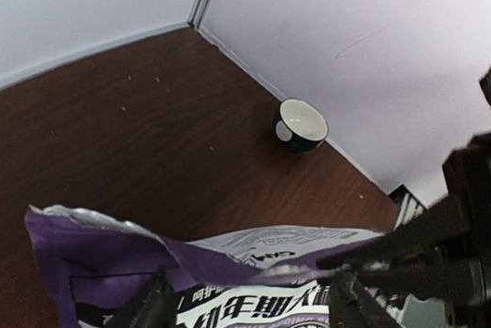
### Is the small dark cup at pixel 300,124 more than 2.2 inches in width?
Yes

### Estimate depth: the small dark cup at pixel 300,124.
I'd say 60.1 centimetres.

